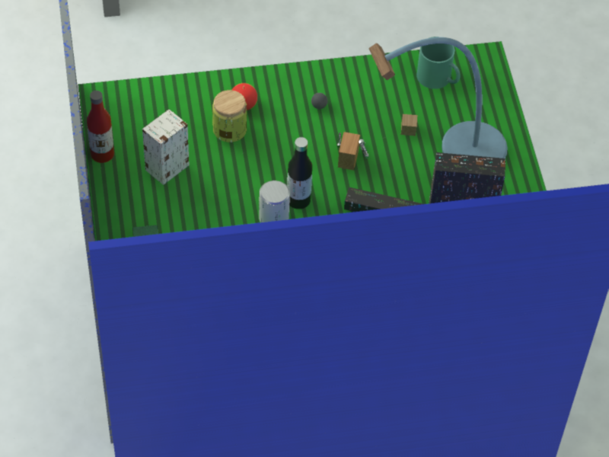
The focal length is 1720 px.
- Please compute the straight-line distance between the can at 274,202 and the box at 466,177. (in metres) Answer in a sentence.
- The segment joining the can at 274,202 and the box at 466,177 has a length of 0.47 m.
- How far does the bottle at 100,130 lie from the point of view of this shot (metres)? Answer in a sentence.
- The bottle at 100,130 lies at roughly 4.26 m from the camera.
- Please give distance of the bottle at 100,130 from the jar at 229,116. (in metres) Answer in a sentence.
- Taking depth into account, the bottle at 100,130 and the jar at 229,116 are 0.33 m apart.
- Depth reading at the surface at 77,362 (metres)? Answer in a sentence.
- The depth of the surface at 77,362 is 4.88 m.
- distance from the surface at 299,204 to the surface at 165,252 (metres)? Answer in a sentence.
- distance from the surface at 299,204 to the surface at 165,252 is roughly 0.79 m
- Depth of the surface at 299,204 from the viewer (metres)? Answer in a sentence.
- The estimated depth of the surface at 299,204 from the camera is 4.28 m.
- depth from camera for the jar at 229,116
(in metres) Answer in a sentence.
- From the lens, the jar at 229,116 is about 4.33 m away.
